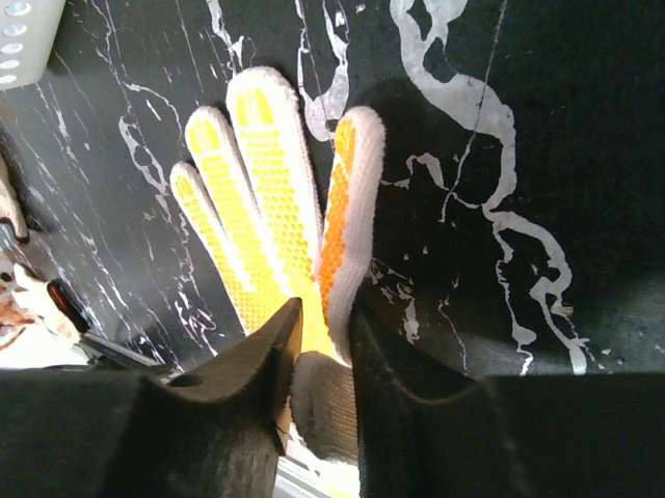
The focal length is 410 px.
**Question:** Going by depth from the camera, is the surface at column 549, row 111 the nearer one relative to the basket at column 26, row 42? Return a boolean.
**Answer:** true

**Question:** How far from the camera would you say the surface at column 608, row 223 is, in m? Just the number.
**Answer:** 0.095

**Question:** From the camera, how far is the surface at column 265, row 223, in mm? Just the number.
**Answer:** 164

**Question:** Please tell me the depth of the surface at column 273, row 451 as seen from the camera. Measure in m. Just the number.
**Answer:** 0.087

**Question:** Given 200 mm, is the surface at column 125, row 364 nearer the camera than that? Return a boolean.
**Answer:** false

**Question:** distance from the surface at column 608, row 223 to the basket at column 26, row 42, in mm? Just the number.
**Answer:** 245

